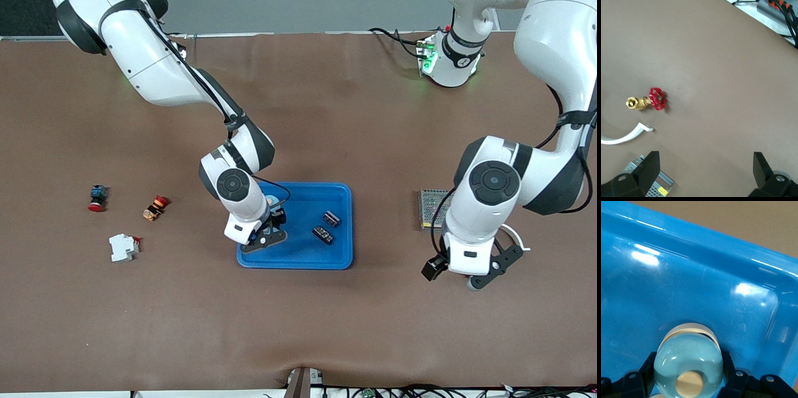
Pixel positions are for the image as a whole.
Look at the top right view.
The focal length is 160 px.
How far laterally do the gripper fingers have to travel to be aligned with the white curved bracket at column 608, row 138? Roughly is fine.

Left 24 cm.

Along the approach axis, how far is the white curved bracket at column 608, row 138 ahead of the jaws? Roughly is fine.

Approx. 19 cm.

